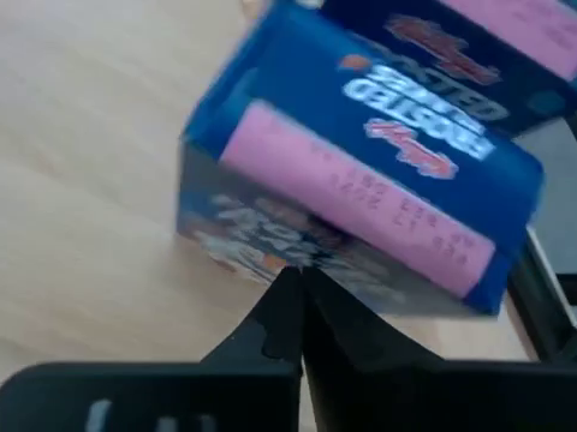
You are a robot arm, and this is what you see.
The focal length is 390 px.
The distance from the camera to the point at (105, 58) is 17.8 cm.
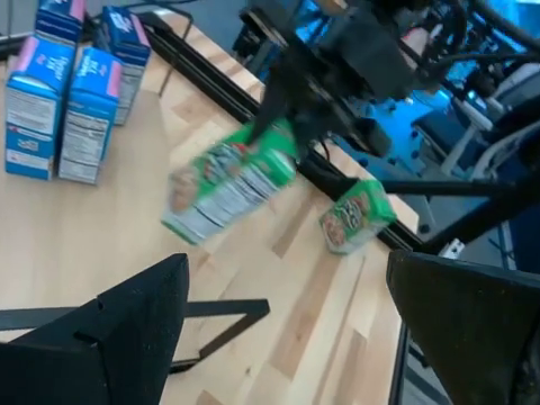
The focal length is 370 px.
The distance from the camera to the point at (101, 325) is 6.3 cm.
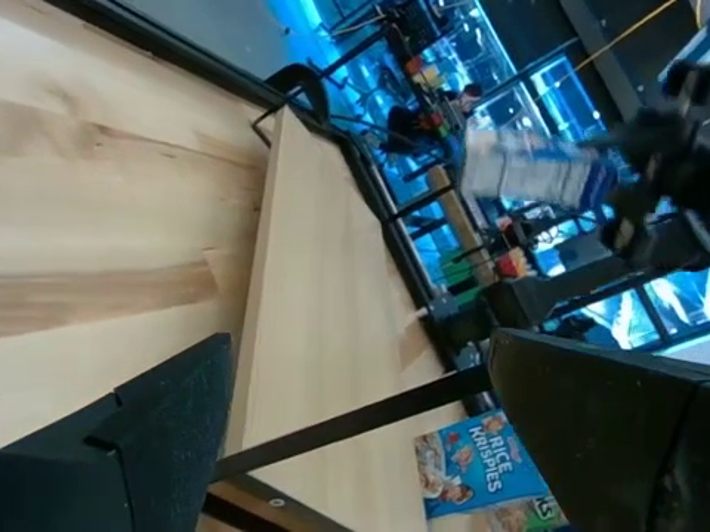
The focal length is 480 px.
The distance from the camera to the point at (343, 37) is 398.1 cm.
